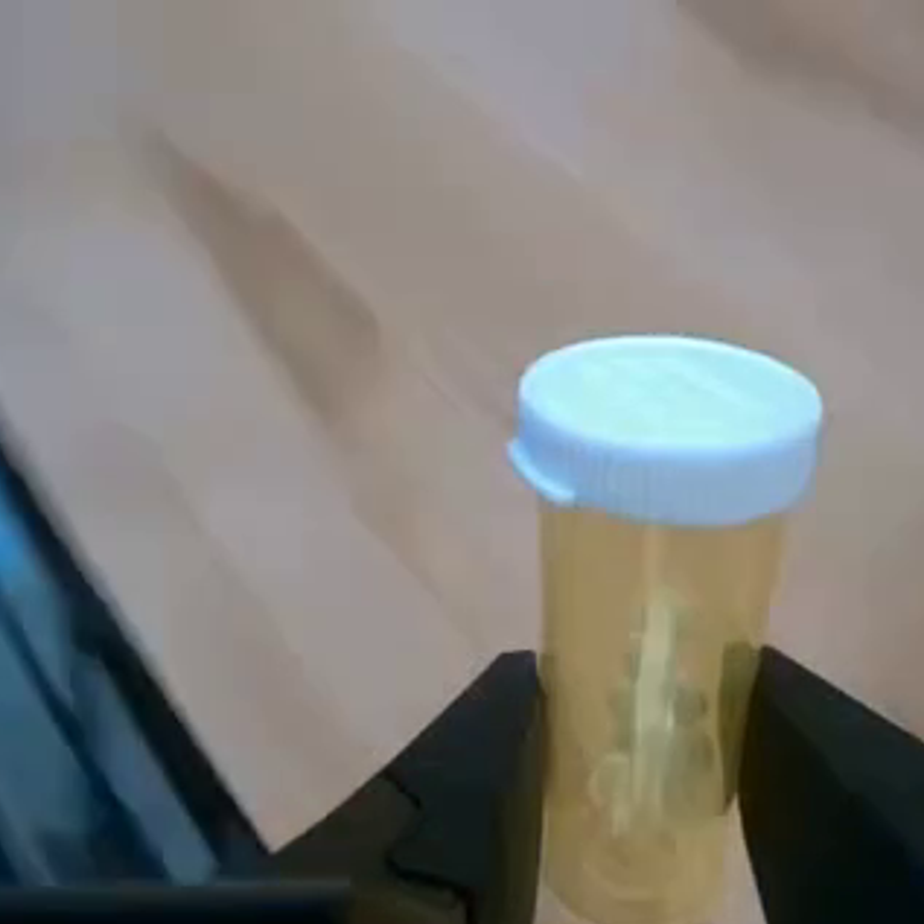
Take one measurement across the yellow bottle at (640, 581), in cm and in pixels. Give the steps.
Real size ≈ 6.2 cm
Edges: (581, 919), (683, 339)
Apparent size = √((683 − 581)² + (919 − 339)²) = 589 px
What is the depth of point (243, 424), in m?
0.238
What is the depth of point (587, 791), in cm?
9.4
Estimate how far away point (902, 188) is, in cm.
14.0
